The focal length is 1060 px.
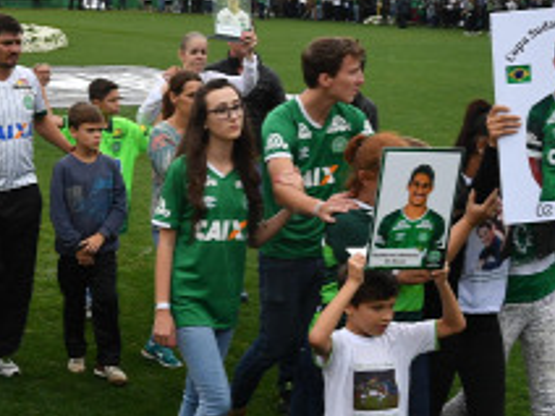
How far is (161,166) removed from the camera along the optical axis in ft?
21.9

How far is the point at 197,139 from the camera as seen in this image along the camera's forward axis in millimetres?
4828

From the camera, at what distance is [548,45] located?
455cm

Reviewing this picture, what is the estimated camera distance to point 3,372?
6245mm

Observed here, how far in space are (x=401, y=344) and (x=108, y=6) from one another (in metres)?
44.3

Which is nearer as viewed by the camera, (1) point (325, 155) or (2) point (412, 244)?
(2) point (412, 244)

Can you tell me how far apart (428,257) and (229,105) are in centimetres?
125

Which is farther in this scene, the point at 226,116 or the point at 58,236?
the point at 58,236

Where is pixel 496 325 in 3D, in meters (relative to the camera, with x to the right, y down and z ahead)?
(0.91, 0.50, 4.71)

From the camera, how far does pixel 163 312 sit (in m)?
4.64

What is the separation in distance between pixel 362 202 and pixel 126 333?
3237 mm

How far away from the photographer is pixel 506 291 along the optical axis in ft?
15.9

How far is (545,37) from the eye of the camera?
455cm

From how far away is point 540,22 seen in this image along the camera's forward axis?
4541 millimetres

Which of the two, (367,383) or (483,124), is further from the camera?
(483,124)

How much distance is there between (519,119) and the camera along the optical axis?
4.50 m

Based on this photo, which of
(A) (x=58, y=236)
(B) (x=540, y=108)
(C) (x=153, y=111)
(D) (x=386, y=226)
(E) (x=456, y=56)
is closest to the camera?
(D) (x=386, y=226)

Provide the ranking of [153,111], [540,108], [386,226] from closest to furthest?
[386,226]
[540,108]
[153,111]

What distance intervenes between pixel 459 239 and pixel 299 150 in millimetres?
1052

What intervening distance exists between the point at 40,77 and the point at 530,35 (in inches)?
131

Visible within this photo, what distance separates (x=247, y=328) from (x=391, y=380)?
11.7ft

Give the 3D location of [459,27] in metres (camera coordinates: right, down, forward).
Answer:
(6.44, -6.55, 39.82)

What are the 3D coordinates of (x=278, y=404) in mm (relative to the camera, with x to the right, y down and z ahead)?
(-4, 1133, 6193)
